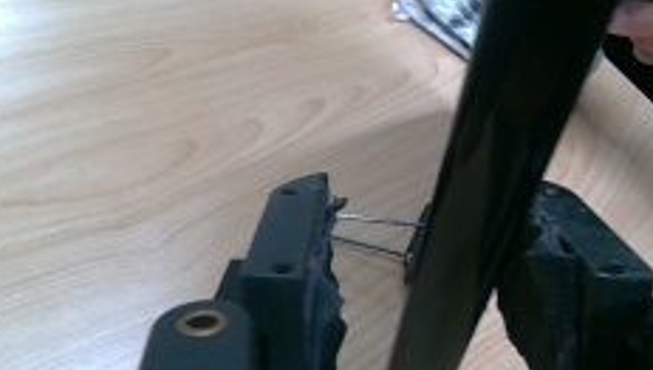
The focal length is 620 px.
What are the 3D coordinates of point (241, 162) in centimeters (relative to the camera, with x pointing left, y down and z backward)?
(4.3, -1.1, -32.0)

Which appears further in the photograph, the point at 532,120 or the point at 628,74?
the point at 628,74

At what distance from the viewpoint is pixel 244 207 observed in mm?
303

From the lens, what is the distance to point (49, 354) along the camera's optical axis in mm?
229

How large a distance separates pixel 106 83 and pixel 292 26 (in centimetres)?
13.6

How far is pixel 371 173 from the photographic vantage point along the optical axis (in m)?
0.35

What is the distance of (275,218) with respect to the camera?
9.5cm

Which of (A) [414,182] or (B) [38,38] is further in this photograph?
(A) [414,182]

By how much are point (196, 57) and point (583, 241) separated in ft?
0.99

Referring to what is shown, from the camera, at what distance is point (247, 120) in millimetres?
340

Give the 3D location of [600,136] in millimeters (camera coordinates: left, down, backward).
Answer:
(-214, -37, -471)

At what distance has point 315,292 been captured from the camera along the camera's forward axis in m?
0.08

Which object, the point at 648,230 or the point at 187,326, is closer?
the point at 187,326

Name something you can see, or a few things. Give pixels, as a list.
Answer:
- thin wire stand (371, 235)

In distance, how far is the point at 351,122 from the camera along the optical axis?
0.37m

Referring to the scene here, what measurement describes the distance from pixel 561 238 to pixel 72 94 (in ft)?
0.90

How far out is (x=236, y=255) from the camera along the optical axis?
28.4 cm
